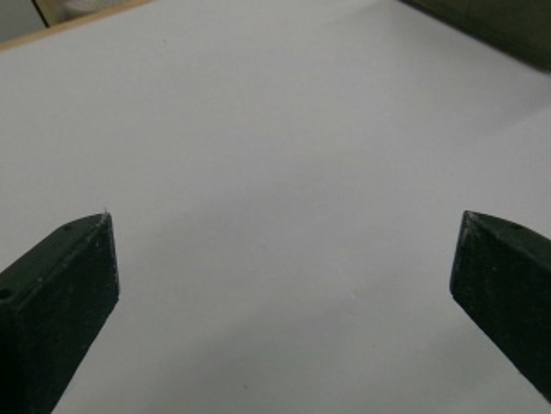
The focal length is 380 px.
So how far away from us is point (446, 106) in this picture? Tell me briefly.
Looks like 20.6 centimeters.
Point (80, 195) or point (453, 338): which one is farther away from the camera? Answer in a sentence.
Point (80, 195) is the farther one.
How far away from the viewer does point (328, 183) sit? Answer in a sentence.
Its depth is about 17.9 centimeters.
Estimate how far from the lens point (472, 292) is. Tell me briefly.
Close to 9.3 centimeters.
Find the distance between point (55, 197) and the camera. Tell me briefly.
Looks like 18.9 centimeters.
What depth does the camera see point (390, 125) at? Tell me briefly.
Depth: 20.1 centimeters.
